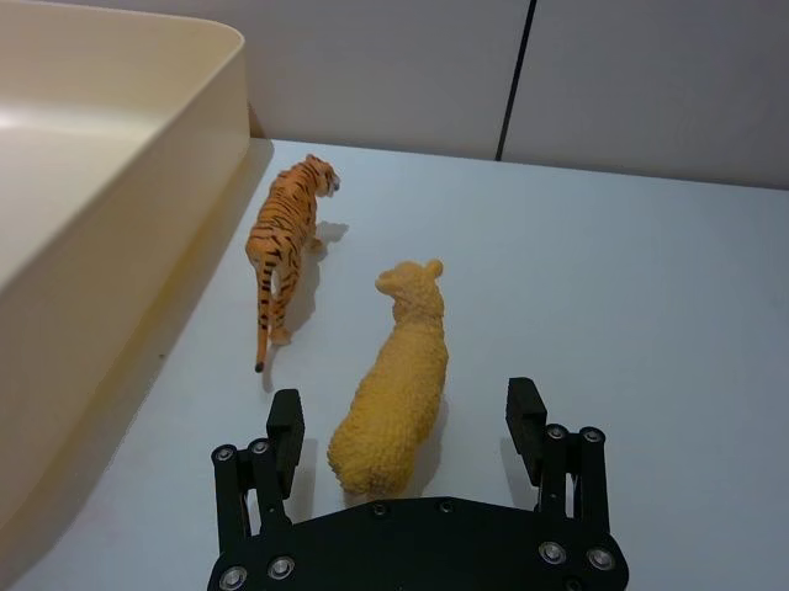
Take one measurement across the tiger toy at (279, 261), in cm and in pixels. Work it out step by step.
Real size: about 2.8 cm
Opposite edges: (245, 248), (302, 270)
Size in the image = sqrt((302 - 245)^2 + (270 - 248)^2) = 61 px
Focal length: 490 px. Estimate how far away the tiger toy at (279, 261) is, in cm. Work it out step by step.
Distance from the camera = focal length * real size / size in the image = 490 * 2.8 / 61 = 22.5 cm
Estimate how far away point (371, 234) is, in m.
0.31
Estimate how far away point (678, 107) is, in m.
0.34
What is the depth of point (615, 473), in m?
0.20
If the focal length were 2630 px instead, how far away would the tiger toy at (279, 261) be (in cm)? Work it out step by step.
Distance from the camera = focal length * real size / size in the image = 2630 * 2.8 / 61 = 120.7 cm
